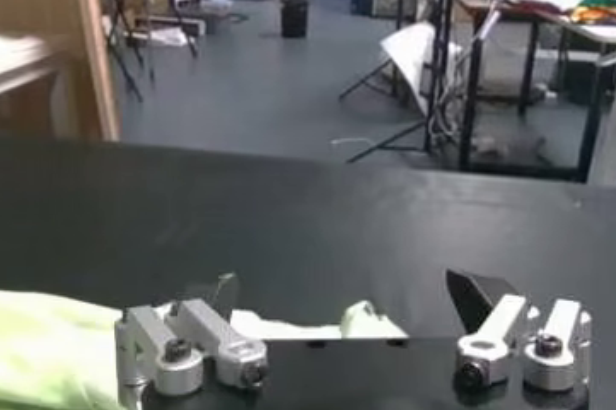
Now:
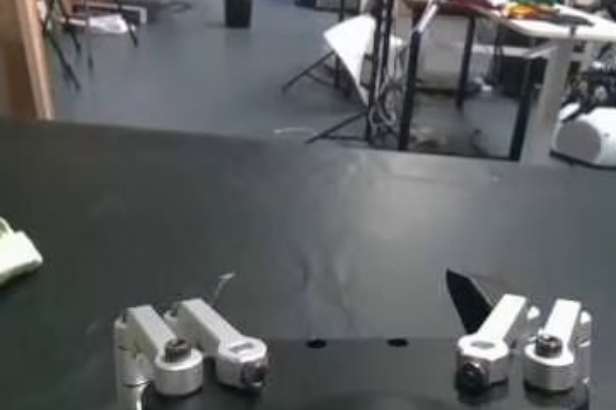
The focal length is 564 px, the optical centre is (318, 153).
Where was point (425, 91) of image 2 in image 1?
[486, 99]
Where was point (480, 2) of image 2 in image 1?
[546, 8]
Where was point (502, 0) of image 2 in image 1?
[571, 5]
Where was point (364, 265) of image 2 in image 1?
[441, 304]
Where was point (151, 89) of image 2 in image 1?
[210, 100]
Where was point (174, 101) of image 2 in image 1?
[233, 112]
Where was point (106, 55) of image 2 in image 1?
[167, 67]
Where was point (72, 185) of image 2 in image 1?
[137, 211]
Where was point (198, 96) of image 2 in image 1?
[256, 107]
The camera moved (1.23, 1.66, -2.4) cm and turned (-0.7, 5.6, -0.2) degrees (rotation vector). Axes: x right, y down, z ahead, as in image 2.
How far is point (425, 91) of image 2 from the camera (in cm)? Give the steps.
In image 1: (486, 99)
Lens distortion: small
Without the rotation = (486, 99) rotated by (0.7, -5.6, 0.2) degrees = (428, 94)
Shift in x = 428 - 425 = 3 px, too small to triangulate
Depth by eye ≈ 360.6 cm
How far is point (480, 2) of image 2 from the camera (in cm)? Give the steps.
In image 1: (546, 8)
Lens distortion: small
Without the rotation = (546, 8) rotated by (0.7, -5.6, 0.2) degrees = (485, 6)
Shift in x = 485 - 480 = 5 px, too small to triangulate
Depth by eye ≈ 174.7 cm
